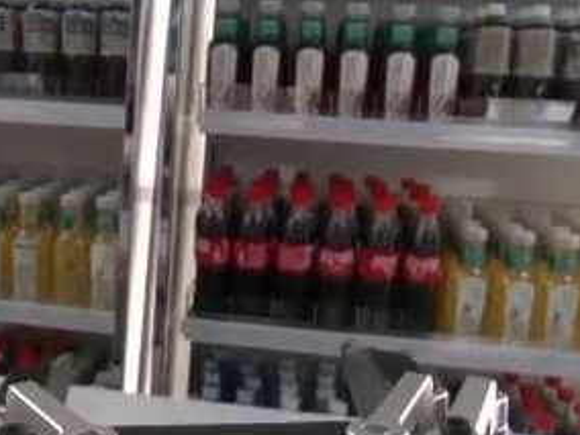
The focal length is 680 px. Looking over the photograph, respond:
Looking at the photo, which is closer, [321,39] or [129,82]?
[129,82]

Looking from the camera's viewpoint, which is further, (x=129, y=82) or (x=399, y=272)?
(x=399, y=272)

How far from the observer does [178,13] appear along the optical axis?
41.78 inches

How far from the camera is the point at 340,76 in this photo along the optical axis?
3.843ft

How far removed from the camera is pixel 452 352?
1142mm

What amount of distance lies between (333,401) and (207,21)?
68.9 centimetres

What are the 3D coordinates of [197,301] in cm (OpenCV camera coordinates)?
(-16.3, 14.5, 116.9)

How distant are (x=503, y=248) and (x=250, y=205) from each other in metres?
0.419

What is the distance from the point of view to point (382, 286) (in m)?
1.164

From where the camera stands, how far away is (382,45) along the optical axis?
1.167m

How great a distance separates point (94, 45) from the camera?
3.839 feet

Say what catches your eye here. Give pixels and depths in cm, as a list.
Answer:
- bottle shelves (209, 225): 114.4 cm

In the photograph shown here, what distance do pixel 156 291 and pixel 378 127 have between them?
0.452 m

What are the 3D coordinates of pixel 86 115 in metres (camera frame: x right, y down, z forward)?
(-0.350, -0.176, 1.131)

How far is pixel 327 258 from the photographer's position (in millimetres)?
1159

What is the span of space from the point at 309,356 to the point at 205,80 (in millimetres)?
585

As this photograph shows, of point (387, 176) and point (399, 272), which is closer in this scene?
point (399, 272)

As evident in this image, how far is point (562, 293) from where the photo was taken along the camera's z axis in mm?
1148
